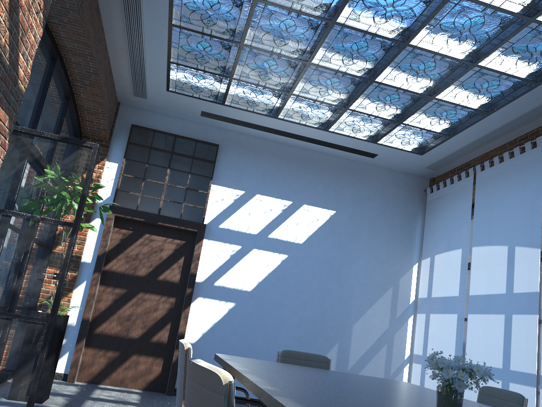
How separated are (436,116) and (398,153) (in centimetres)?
132

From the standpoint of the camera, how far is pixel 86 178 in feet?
13.7

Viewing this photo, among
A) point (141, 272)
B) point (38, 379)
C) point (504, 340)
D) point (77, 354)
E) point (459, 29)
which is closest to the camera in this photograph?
point (38, 379)

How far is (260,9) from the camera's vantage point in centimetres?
449

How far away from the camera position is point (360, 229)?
299 inches

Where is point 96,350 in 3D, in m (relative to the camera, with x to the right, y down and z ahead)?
(-2.40, 1.75, 6.43)

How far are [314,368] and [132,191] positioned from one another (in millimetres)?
3988

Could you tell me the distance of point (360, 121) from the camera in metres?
6.41

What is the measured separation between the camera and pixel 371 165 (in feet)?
25.8

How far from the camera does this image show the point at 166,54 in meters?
5.52

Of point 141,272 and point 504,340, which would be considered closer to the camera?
point 504,340

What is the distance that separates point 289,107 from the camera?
6.35m

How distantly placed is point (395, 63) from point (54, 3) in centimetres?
334

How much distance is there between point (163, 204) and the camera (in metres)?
6.90

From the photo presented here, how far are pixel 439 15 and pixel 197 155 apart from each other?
4.05 meters

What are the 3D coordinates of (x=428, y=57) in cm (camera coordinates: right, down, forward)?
(161, -169, 480)

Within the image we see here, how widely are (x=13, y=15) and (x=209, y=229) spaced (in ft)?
14.7

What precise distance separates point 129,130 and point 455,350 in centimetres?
559

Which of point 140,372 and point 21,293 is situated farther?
point 140,372

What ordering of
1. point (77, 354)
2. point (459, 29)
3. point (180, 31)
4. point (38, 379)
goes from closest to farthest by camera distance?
point (38, 379) < point (459, 29) < point (180, 31) < point (77, 354)

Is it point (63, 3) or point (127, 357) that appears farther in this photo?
point (127, 357)

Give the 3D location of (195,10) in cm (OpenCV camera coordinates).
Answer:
(-76, -210, 467)

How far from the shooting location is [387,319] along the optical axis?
742 cm
